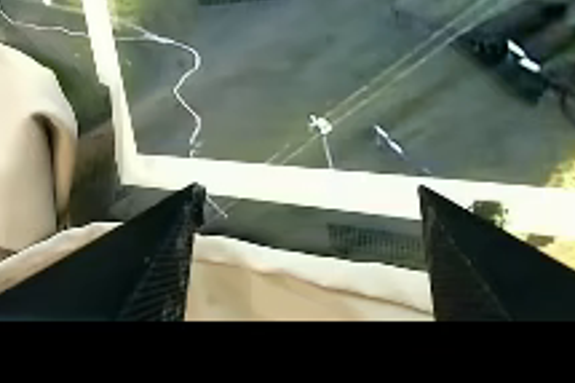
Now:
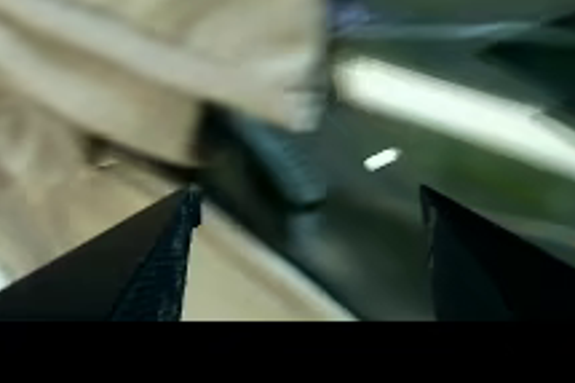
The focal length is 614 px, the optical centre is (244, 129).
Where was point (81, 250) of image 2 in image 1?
on the gripper
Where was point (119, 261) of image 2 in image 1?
on the gripper
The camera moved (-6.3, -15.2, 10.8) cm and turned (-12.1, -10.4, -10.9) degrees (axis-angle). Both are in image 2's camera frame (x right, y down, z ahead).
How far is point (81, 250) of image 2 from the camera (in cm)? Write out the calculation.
In image 1: it moves with the camera, so can't triangulate
Estimated depth ≈ 12.5 cm
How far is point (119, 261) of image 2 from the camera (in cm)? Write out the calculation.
In image 1: it moves with the camera, so can't triangulate
Estimated depth ≈ 11.9 cm
